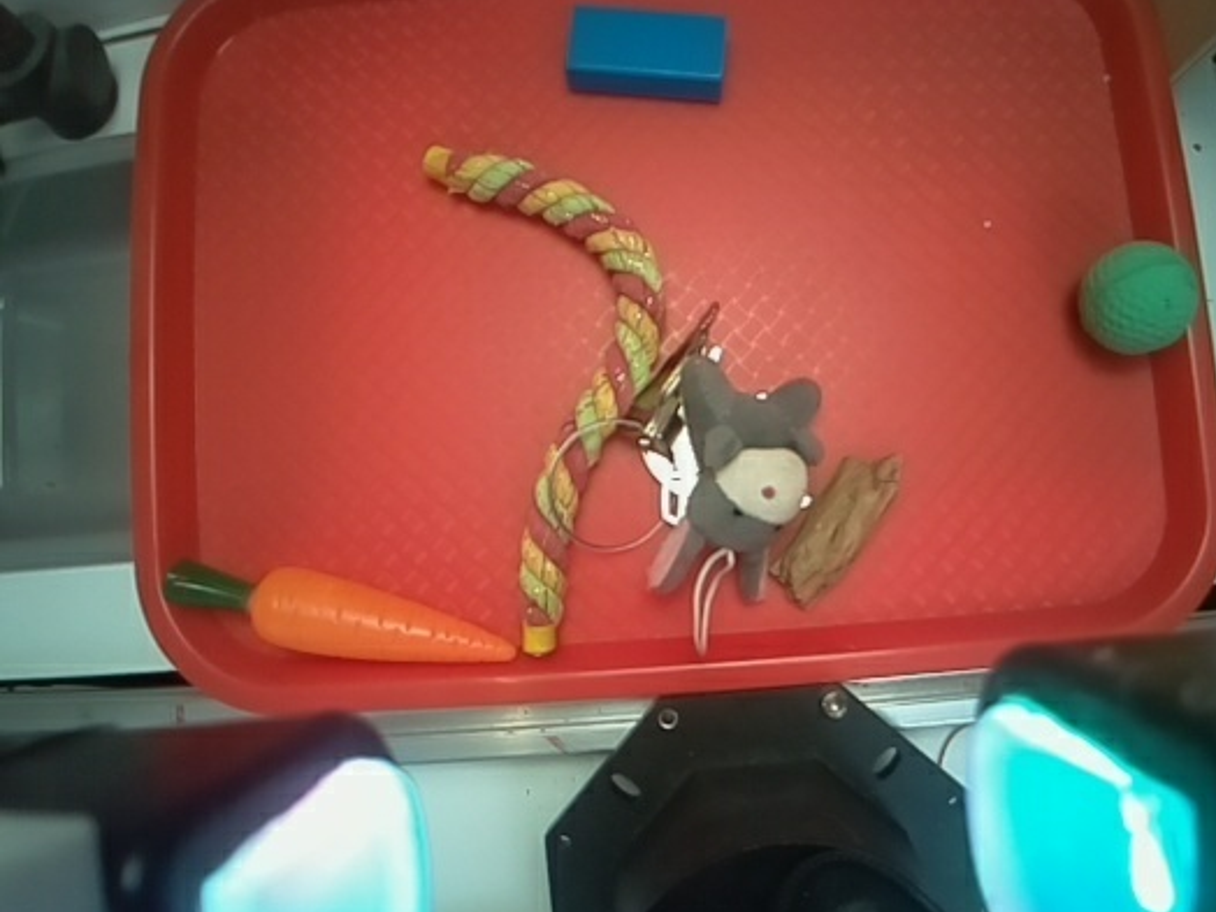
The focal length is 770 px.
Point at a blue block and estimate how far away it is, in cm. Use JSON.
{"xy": [646, 52], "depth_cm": 30.1}
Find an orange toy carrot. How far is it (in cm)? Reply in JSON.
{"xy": [374, 613], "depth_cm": 28.2}
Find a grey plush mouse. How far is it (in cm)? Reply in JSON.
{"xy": [739, 476], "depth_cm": 27.4}
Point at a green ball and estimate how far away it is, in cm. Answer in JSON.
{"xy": [1138, 300], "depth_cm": 28.3}
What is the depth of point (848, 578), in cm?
30.1
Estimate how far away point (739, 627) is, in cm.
29.7
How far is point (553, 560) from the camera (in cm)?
28.7
